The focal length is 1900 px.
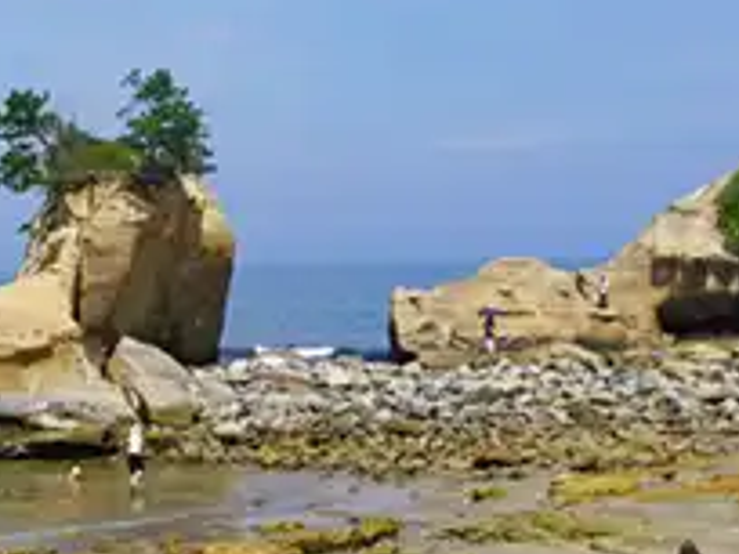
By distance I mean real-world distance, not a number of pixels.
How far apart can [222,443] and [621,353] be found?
23.4m

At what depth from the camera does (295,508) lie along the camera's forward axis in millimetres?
36749

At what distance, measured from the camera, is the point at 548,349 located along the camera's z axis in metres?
65.4

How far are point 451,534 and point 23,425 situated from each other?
53.9ft

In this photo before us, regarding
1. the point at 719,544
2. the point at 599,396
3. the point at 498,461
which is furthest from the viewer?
the point at 599,396

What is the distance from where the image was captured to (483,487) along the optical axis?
125 feet

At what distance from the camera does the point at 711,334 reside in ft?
236

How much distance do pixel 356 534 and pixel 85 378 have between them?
17296 mm

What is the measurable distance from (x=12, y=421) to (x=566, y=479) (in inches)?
560

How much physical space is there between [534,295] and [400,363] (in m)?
6.56

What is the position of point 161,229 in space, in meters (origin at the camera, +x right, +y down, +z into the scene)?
(-6.08, -1.37, 55.39)

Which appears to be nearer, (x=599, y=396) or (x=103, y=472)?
(x=103, y=472)

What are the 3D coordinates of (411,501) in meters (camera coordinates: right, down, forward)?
(0.75, 4.29, 37.07)

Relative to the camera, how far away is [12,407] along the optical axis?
4496cm

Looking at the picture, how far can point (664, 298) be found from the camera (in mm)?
73211

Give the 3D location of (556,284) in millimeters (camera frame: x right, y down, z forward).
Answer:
(6805, 238, 72201)

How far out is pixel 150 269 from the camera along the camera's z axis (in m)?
56.0

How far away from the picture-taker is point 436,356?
66.5 m

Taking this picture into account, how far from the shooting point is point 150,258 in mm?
55573

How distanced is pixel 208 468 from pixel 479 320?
27400 mm

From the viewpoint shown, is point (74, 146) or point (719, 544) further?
point (74, 146)

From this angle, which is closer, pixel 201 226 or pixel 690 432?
pixel 690 432

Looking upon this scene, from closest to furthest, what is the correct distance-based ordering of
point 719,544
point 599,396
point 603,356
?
point 719,544 < point 599,396 < point 603,356
